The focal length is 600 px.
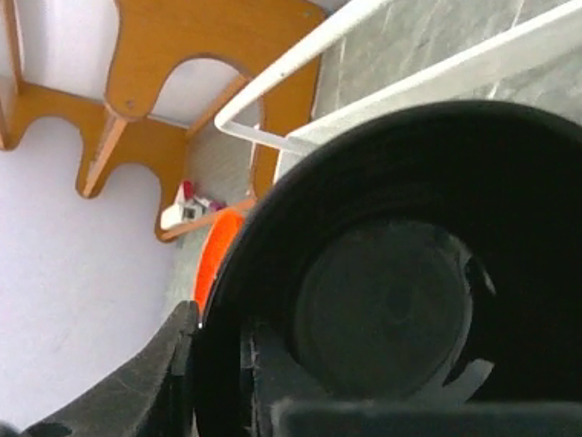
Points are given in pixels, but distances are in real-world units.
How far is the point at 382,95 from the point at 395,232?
0.041 metres

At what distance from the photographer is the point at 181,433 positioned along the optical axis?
8.9 centimetres

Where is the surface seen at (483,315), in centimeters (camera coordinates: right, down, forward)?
(5.1, 2.6, 16.3)

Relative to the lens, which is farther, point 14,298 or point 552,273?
point 14,298

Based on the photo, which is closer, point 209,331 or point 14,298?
point 209,331

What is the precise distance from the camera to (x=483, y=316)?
16.3 centimetres

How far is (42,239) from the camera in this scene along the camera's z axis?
92.4cm

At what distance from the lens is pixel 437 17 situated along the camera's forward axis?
0.379 meters

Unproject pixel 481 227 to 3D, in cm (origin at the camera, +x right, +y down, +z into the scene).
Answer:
(4.9, 0.2, 15.8)

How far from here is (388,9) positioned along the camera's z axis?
44.5cm

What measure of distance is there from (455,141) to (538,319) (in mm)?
51

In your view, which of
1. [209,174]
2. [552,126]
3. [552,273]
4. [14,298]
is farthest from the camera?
[14,298]

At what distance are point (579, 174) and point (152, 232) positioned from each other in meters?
0.903

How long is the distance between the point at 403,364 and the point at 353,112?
0.080 metres

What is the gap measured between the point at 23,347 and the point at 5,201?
0.750ft

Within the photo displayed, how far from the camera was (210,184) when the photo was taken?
82.2cm

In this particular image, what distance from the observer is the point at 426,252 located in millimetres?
166

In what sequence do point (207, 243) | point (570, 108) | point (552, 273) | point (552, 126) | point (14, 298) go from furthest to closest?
1. point (14, 298)
2. point (207, 243)
3. point (570, 108)
4. point (552, 273)
5. point (552, 126)

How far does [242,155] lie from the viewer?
2.334 ft

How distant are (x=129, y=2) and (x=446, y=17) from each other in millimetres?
258

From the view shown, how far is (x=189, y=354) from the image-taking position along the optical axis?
0.106 metres

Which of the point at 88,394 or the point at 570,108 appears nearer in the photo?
the point at 88,394

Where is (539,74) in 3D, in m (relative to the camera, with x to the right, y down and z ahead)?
(0.112, -0.065, 0.282)
